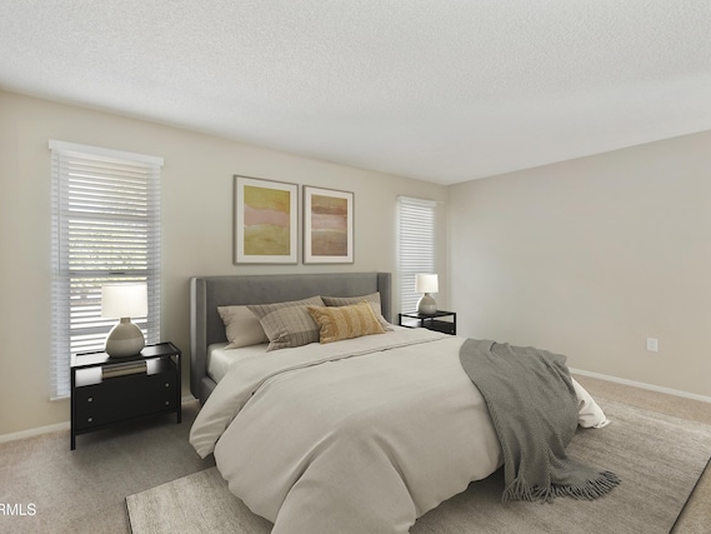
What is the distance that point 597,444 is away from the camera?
8.52ft

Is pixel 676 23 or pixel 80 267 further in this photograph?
pixel 80 267

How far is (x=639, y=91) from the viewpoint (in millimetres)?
2635

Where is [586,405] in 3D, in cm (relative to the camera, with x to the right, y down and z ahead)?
(173, 104, 282)

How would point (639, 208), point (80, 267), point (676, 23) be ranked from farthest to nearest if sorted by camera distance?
point (639, 208), point (80, 267), point (676, 23)

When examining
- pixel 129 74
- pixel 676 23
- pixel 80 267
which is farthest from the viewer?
pixel 80 267

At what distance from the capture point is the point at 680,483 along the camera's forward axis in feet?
7.07

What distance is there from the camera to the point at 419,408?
1.87 m

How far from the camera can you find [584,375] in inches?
167

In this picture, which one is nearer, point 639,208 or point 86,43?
point 86,43

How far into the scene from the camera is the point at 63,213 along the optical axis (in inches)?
108

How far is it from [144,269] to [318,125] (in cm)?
193

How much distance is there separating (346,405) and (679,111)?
3.46 meters

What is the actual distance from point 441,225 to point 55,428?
4.93 m

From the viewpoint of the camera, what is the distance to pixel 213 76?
93.0 inches

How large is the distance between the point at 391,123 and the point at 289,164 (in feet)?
4.33

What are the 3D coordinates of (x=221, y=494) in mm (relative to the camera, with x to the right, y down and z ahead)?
(-733, 1243, 2003)

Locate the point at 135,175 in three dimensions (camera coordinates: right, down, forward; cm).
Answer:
(-184, -76, 305)

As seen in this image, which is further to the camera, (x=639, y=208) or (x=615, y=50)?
(x=639, y=208)

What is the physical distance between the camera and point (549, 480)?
2042mm

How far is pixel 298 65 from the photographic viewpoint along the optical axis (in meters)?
2.25

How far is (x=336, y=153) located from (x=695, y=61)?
282cm

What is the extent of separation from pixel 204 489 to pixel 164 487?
0.77 ft
